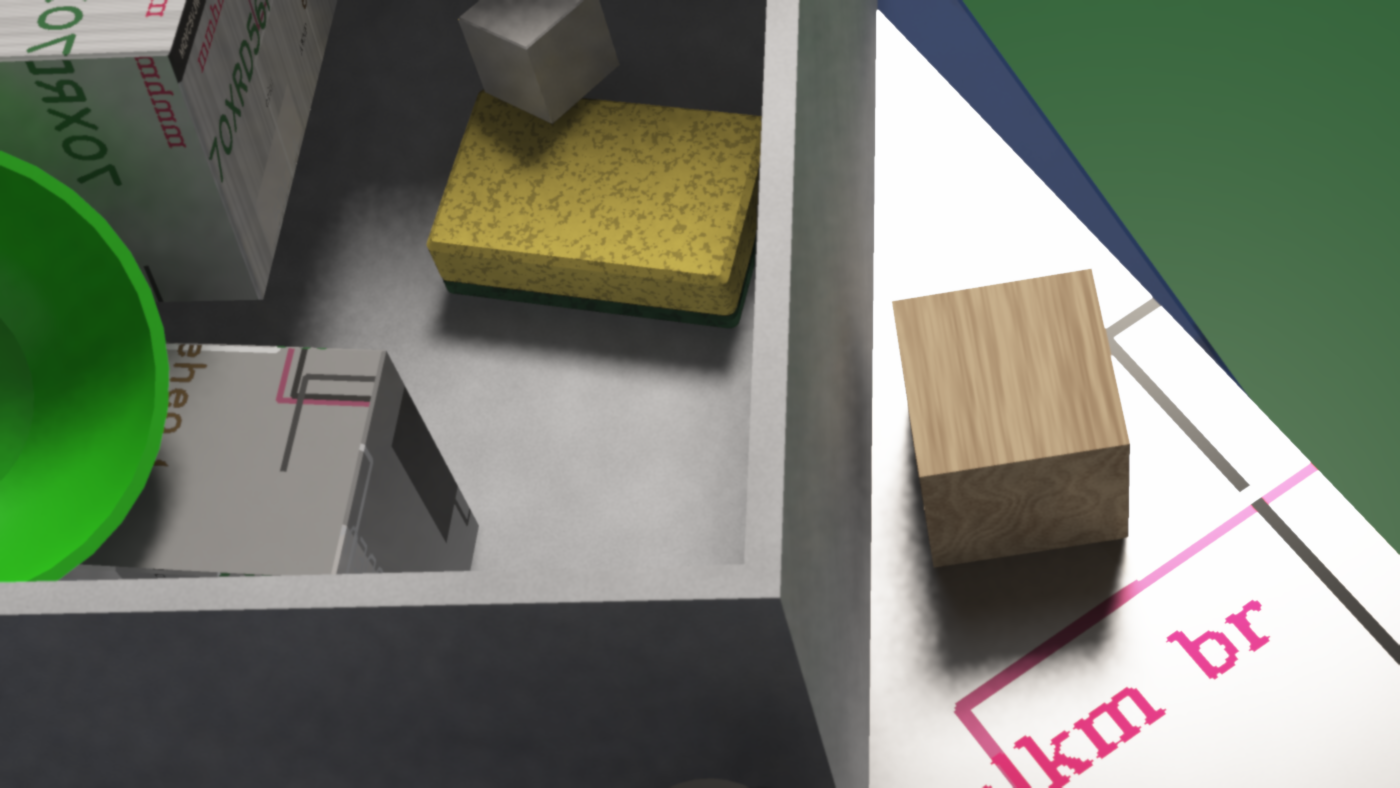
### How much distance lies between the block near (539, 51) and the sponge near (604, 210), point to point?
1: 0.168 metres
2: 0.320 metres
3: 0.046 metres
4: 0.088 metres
3: 0.046 metres

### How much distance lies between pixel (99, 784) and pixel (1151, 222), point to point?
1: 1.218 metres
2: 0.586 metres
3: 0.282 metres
1: 1.218 metres

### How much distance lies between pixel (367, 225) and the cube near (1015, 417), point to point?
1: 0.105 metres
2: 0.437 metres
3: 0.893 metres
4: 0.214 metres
4: 0.214 metres

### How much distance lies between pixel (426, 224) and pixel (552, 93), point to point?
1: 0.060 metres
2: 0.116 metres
1: 0.060 metres

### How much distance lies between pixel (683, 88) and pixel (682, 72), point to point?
0.006 metres

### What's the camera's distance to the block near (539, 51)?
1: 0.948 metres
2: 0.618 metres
2: 0.618 metres

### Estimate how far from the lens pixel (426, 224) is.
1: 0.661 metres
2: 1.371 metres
1: 0.661 metres

